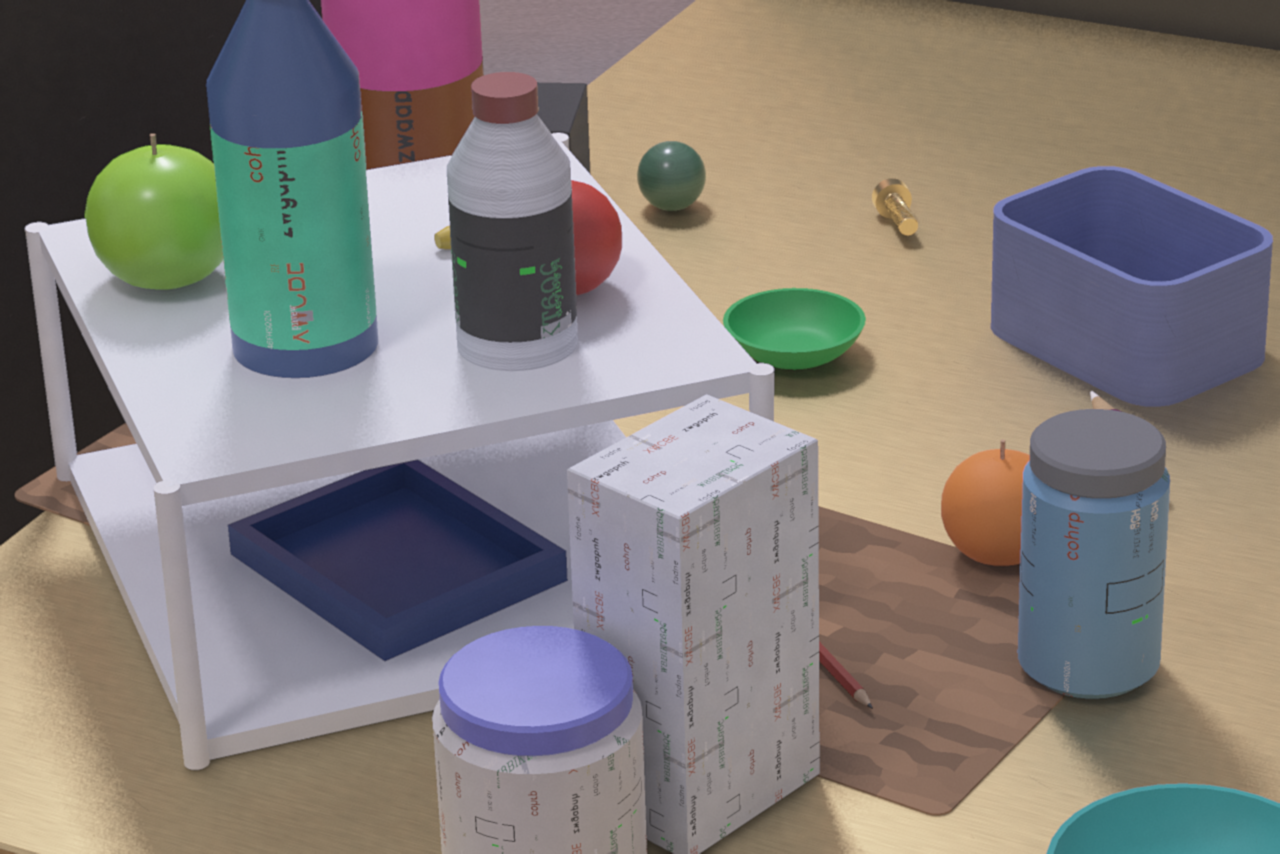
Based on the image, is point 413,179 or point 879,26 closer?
point 413,179

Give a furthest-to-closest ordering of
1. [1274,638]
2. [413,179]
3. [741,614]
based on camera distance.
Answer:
[413,179] > [1274,638] > [741,614]

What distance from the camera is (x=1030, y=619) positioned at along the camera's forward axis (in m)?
1.57

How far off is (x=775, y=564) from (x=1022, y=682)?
19.6 centimetres

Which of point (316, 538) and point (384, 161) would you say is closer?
point (316, 538)

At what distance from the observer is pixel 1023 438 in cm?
180.1

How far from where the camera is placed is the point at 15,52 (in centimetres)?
211.7

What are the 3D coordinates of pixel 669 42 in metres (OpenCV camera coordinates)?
(0.020, -0.265, 2.310)

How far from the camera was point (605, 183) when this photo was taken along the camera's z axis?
6.912 feet

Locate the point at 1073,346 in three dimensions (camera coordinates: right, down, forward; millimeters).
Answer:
(240, -45, 1855)

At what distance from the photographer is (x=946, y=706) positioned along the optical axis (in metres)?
1.57

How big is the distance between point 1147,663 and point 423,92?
541 mm

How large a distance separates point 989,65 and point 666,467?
901mm

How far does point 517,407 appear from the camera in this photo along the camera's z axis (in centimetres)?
153.6

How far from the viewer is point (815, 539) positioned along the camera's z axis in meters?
1.47

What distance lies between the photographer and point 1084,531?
152.7 centimetres

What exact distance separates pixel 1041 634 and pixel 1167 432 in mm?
273

